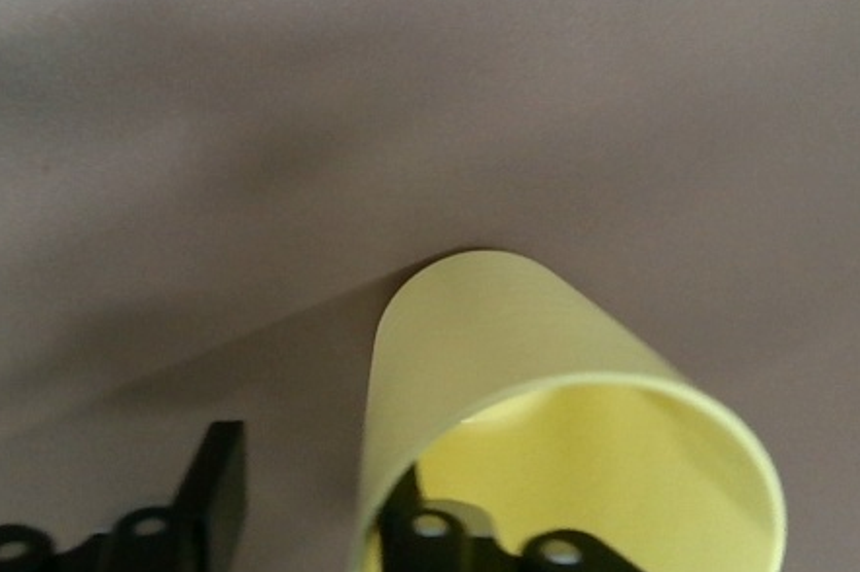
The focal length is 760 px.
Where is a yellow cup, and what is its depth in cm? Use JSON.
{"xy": [592, 421], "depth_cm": 19.8}
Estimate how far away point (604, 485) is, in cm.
18.3
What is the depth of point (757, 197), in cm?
21.7
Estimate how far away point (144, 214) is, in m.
0.187
